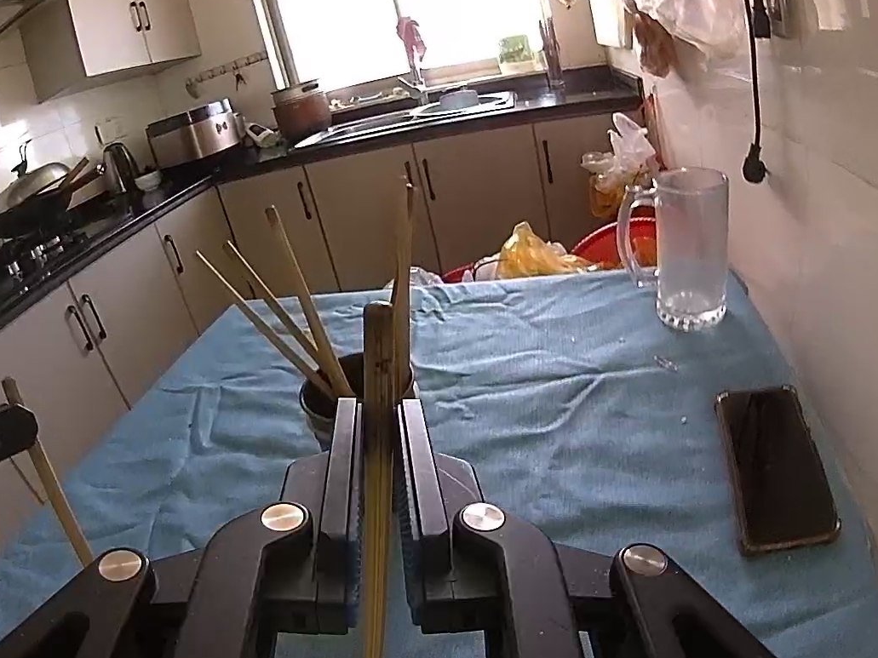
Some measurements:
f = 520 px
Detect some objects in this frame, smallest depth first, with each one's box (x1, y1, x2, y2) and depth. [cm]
black smartphone: [716, 386, 841, 555]; 25.5 cm
clear glass mug: [617, 168, 728, 331]; 45.7 cm
yellow plastic bag: [496, 221, 597, 278]; 94.1 cm
white plastic bag: [582, 112, 655, 222]; 115.5 cm
silver rice cooker: [146, 98, 244, 170]; 175.4 cm
black electric kettle: [103, 141, 139, 194]; 186.6 cm
metal cooking pot: [273, 79, 332, 144]; 196.2 cm

